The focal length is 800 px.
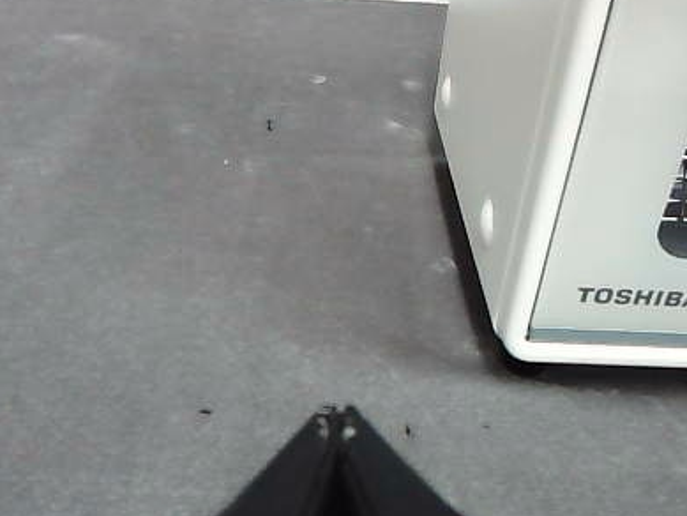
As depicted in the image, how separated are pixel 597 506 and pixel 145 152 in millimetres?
297

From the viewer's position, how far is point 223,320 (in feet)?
1.060

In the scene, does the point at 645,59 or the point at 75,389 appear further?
the point at 75,389

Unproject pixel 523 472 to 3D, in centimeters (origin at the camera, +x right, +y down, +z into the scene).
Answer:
(6.0, 7.1, 26.6)

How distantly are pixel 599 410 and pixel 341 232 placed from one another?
148 mm

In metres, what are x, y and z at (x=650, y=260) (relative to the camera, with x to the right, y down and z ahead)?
(0.097, 0.001, 0.256)

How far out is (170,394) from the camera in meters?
0.286

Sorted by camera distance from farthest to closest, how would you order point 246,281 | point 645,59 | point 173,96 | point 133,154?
point 173,96 > point 133,154 > point 246,281 > point 645,59

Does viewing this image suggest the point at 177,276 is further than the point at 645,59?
Yes

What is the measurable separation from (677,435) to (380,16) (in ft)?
1.535

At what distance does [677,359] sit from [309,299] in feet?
0.473

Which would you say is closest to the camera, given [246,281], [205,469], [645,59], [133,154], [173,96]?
[645,59]

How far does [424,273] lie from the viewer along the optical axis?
360 mm

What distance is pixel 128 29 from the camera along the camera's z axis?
0.603m

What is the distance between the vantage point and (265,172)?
0.431 metres

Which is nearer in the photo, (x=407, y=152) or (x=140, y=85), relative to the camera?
(x=407, y=152)

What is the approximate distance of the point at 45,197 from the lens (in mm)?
395

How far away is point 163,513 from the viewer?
24.5cm

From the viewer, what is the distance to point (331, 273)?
1.168 ft

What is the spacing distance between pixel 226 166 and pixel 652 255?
9.60 inches

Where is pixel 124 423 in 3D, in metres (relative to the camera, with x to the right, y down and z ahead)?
(-0.075, 0.057, 0.274)

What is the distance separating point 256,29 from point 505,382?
410 millimetres

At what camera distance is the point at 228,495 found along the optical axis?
0.252m
